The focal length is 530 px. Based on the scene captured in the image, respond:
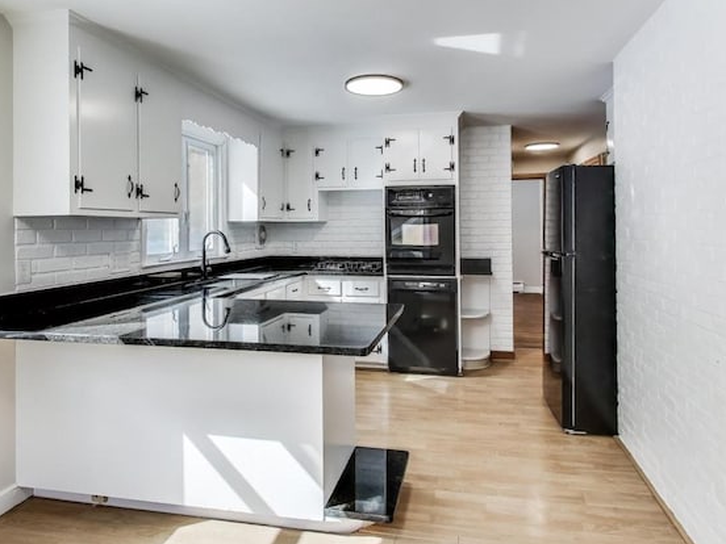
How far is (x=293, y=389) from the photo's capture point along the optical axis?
211 cm

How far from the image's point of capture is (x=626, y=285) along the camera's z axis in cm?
310

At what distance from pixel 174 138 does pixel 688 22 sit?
276 centimetres

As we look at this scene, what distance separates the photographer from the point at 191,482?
2253 mm

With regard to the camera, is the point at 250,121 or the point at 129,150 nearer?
the point at 129,150

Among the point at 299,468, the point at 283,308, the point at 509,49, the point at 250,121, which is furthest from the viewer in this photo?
the point at 250,121

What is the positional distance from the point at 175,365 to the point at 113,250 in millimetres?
1275

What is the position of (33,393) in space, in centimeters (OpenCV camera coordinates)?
(-151, 56, 239)

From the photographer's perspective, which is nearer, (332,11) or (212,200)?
(332,11)

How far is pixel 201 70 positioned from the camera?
11.0 feet

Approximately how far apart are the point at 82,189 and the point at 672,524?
309 centimetres

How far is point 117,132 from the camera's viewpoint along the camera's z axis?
274 cm

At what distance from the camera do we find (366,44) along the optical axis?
2947mm

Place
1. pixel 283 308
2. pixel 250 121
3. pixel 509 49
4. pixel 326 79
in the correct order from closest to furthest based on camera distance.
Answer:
1. pixel 283 308
2. pixel 509 49
3. pixel 326 79
4. pixel 250 121

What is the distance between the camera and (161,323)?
2174 millimetres

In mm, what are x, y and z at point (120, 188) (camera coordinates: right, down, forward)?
(-1290, -444, 2772)

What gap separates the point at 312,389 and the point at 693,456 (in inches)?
62.7

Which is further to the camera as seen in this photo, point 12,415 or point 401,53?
point 401,53

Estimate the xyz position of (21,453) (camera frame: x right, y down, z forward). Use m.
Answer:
(-1.60, 0.85, 2.43)

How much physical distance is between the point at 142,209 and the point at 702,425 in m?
2.90

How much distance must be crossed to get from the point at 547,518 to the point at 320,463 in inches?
43.3

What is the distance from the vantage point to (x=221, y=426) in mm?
2201

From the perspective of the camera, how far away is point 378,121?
494cm
